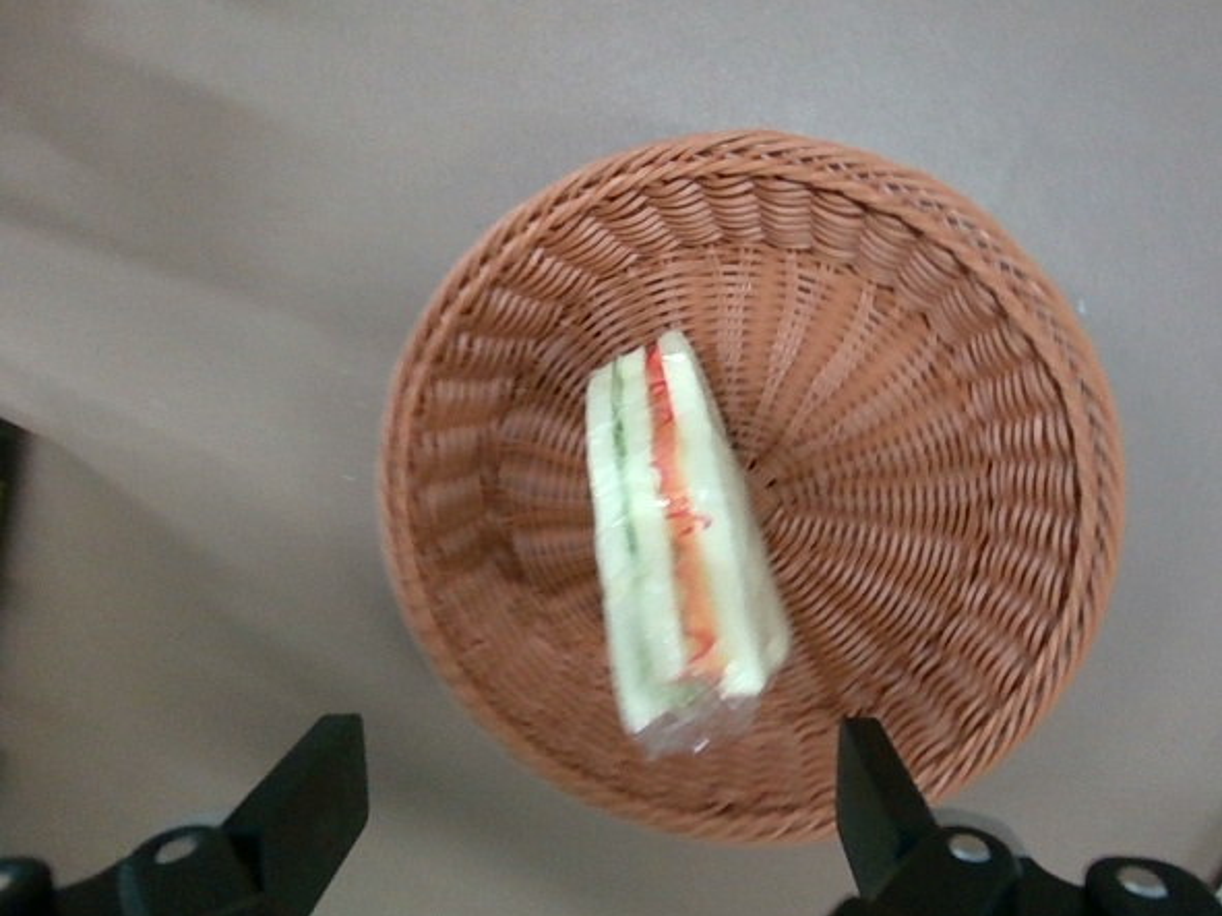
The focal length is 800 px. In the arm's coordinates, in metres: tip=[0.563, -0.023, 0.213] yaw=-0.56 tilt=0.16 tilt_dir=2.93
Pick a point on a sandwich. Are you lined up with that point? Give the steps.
Sandwich: at (675, 544)
Spot straight below the gripper: (678, 552)
Offset right in the picture ≈ -0.002 m
Offset up in the picture ≈ 0.002 m
Picture right, in the arm's axes = (cos(yaw), sin(yaw)) = (cos(-0.56), sin(-0.56)) = (0.847, -0.531)
Picture up, in the arm's axes = (-sin(yaw), cos(yaw)) = (0.531, 0.847)
Move = offset right · picture right + offset up · picture up = -0.002 · (0.847, -0.531) + 0.002 · (0.531, 0.847) = (-0.001, 0.003) m
Target = tip + move = (0.563, -0.023) + (-0.001, 0.003) = (0.562, -0.020) m
Distance to move = √((-0.001)² + 0.003²) = 0.003 m
Lined up (within 0.02 m)? 0.003 < 0.02, so yes
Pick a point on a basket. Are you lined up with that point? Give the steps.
Basket: at (931, 484)
Spot straight below the gripper: (678, 552)
Offset right in the picture ≈ 0.097 m
Offset up in the picture ≈ 0.005 m
Picture right, in the arm's axes = (cos(yaw), sin(yaw)) = (cos(-0.56), sin(-0.56)) = (0.847, -0.531)
Picture up, in the arm's axes = (-sin(yaw), cos(yaw)) = (0.531, 0.847)
Move = offset right · picture right + offset up · picture up = 0.097 · (0.847, -0.531) + 0.005 · (0.531, 0.847) = (0.085, -0.047) m
Target = tip + move = (0.563, -0.023) + (0.085, -0.047) = (0.648, -0.070) m
Distance to move = √(0.085² + (-0.047)²) = 0.097 m
Lined up (within 0.02 m)? 0.097 ≥ 0.02, so no
